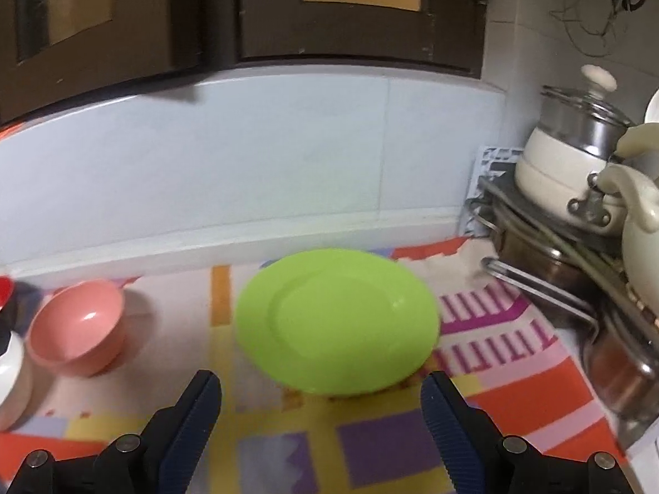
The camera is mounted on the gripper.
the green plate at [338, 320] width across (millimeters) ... 215
